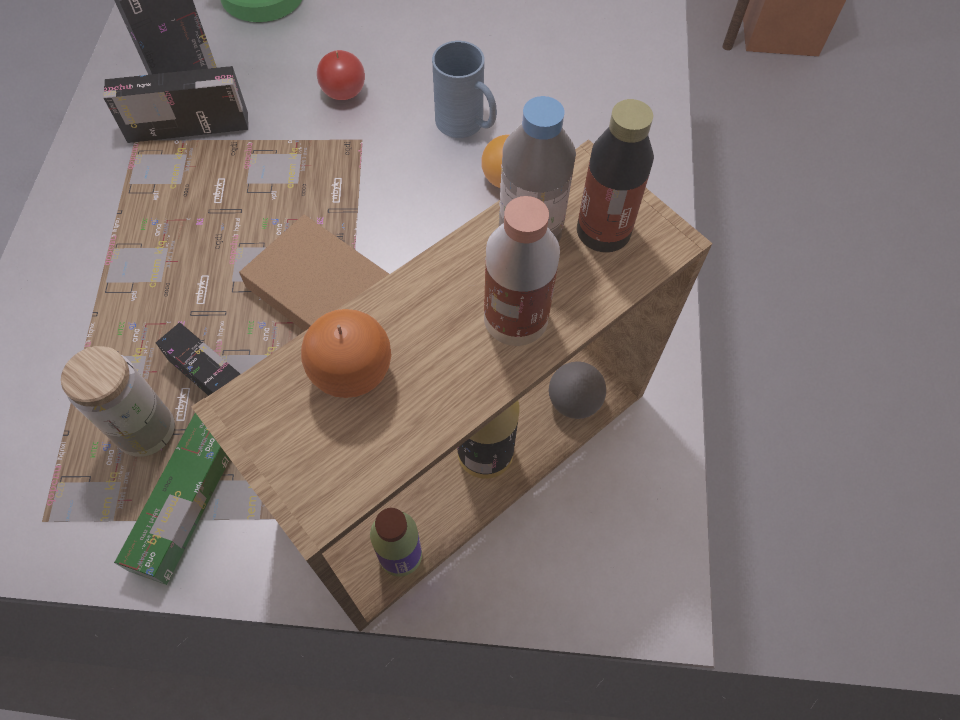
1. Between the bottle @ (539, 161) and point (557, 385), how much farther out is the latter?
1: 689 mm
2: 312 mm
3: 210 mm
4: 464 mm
2: 312 mm
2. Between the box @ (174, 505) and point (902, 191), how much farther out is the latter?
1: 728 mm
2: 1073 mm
2: 1073 mm
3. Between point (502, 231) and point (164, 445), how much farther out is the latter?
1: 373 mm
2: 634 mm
1: 373 mm
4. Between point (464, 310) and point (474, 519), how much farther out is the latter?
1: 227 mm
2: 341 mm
1: 227 mm
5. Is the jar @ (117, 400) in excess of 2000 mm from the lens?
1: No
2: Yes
1: No
